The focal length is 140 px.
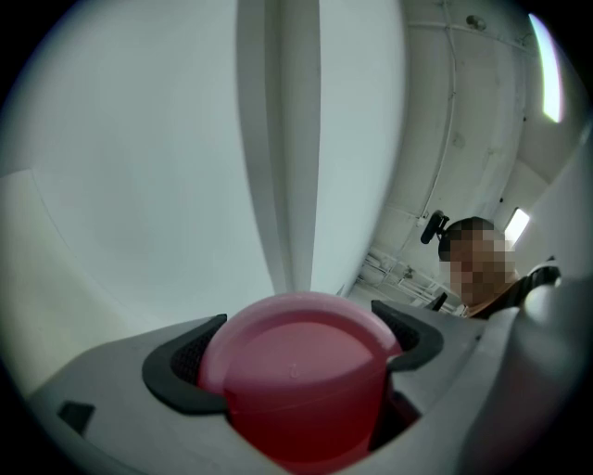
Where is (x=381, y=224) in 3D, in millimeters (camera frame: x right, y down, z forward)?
(1261, -171, 1957)

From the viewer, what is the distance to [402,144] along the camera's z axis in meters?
1.223

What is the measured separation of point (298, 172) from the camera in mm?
465

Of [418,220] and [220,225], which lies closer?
[220,225]

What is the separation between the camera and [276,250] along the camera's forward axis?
0.705m

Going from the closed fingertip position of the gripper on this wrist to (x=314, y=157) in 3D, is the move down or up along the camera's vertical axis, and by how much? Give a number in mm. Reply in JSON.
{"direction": "up", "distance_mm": 291}

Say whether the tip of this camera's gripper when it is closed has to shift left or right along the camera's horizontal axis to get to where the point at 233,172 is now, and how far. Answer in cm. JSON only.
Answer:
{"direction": "left", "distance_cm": 20.6}

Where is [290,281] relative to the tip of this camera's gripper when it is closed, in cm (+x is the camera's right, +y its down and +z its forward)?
(-6.9, 27.4, 86.4)

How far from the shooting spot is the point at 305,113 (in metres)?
0.327

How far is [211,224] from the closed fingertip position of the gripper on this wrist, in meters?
0.414

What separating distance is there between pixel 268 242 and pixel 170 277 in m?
0.410

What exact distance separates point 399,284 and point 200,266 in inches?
112.69

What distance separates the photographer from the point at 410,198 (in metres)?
1.464

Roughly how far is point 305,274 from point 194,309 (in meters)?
0.573

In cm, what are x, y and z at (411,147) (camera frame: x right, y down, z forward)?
(130.2, -101.9, 118.7)

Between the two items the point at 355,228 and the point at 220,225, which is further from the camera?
the point at 355,228

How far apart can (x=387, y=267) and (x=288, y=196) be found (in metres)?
2.365

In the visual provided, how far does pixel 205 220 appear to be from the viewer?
0.376m

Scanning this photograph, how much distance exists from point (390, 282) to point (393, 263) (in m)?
0.500

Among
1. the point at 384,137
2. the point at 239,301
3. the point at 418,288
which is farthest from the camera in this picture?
the point at 418,288

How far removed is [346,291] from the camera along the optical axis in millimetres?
2322

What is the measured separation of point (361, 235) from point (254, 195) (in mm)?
1104

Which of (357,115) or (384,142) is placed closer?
(357,115)

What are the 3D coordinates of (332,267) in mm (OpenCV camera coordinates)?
(236, 224, 963)

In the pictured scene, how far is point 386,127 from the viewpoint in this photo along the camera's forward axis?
681 millimetres

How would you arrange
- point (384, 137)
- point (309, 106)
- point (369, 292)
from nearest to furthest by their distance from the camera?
1. point (309, 106)
2. point (384, 137)
3. point (369, 292)

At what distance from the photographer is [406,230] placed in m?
1.688
